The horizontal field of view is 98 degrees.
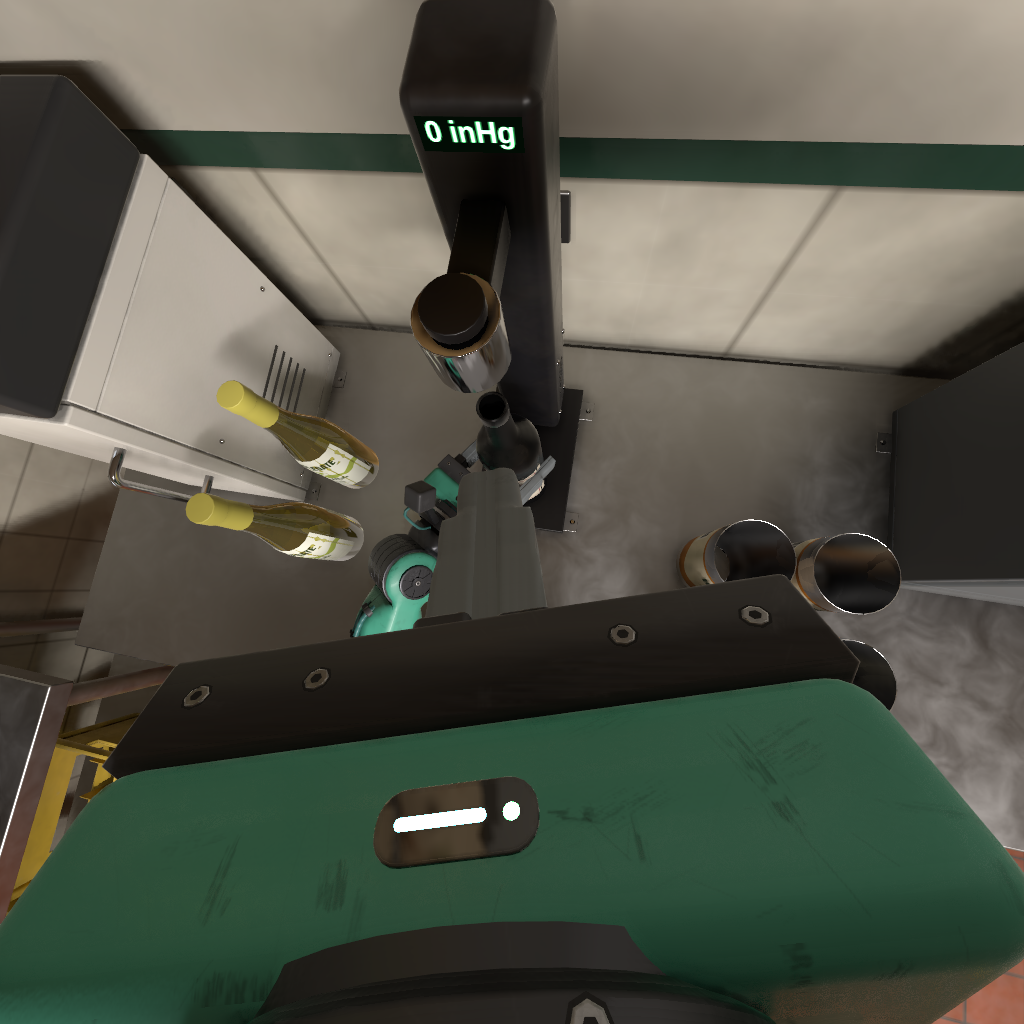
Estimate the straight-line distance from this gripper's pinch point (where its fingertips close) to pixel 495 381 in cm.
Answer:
16.2

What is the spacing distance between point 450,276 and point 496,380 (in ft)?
0.23

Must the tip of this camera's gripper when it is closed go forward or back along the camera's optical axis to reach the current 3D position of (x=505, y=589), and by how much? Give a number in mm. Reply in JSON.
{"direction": "back", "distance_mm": 62}

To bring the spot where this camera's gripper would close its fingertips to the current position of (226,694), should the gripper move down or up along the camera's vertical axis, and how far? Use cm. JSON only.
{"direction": "down", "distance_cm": 3.7}

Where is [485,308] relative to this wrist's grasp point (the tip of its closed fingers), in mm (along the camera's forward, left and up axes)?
(90, 8, 110)

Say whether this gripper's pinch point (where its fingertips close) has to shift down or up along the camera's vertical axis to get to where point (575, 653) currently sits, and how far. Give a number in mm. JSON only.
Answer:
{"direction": "down", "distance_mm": 29}

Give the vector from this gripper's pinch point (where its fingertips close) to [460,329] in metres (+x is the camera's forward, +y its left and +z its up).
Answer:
(0.087, 0.022, 0.096)

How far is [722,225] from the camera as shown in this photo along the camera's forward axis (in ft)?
1.54

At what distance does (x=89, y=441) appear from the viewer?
45.8 centimetres

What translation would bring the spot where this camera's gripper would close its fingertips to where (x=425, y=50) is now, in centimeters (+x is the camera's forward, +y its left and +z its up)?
(7.2, 3.8, 23.8)

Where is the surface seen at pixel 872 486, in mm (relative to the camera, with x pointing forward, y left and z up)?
(642, -520, 37)

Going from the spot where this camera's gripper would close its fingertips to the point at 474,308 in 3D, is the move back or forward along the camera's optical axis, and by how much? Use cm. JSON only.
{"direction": "forward", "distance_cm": 8.8}

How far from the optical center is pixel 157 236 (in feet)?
1.45

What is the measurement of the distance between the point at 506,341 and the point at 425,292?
5.7cm

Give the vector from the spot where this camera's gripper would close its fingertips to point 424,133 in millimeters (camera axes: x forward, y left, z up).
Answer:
(87, 42, 207)

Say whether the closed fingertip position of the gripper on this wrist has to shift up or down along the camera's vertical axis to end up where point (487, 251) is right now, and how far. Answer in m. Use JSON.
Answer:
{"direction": "up", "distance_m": 0.157}

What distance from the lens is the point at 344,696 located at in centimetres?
7.0

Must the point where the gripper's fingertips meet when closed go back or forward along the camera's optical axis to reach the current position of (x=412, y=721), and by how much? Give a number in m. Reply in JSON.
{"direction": "back", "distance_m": 0.101}

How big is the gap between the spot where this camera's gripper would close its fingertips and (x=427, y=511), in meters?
0.32

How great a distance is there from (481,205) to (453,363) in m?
0.11
